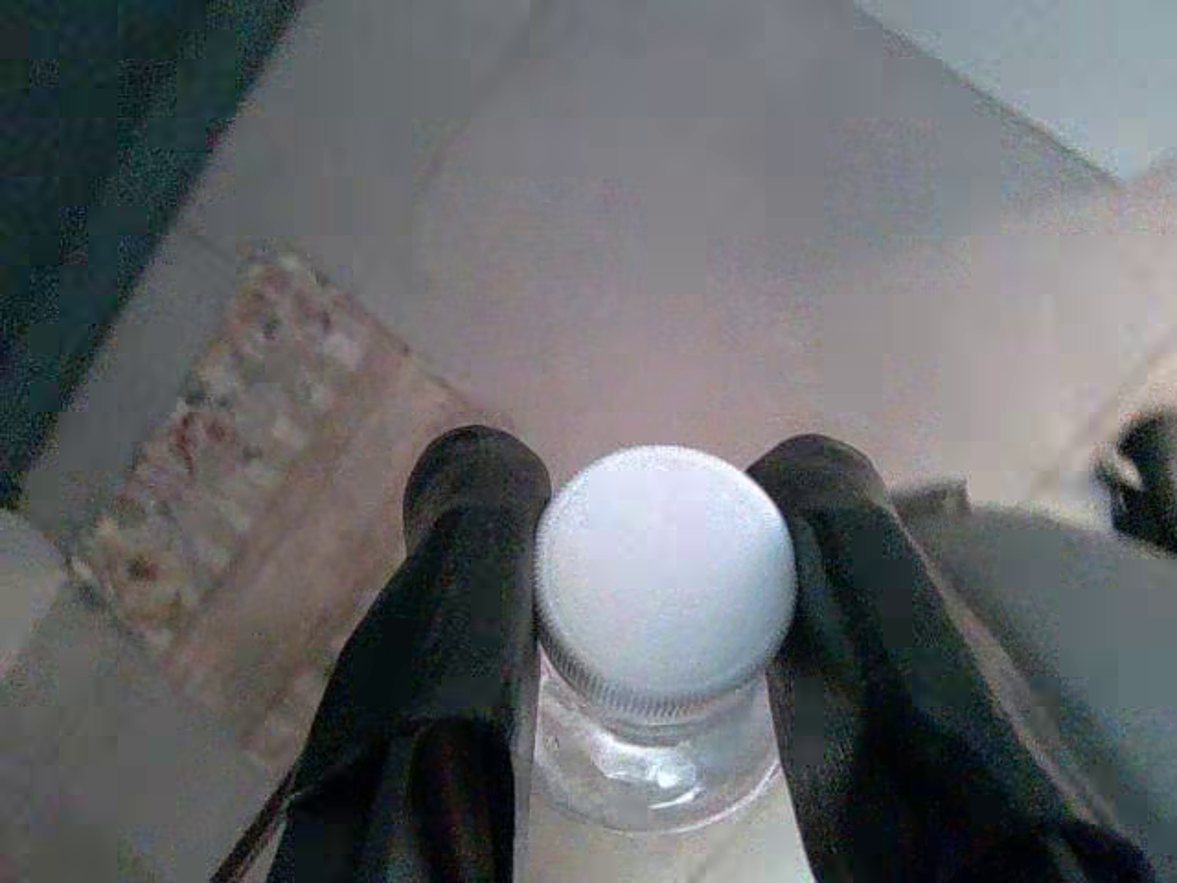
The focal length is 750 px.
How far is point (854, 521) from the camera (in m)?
0.076
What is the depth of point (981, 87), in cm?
58.2
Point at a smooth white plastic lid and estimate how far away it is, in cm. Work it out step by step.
Location: (664, 550)
Edge pixels: (665, 447), (665, 705)
Span in pixels = 705 - 447 = 258 px
Actual span ≈ 2.8 cm
Depth = focal length · actual span / span in pixels = 750 · 2.8 / 258 = 8.1 cm
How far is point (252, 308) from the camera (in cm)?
69.6
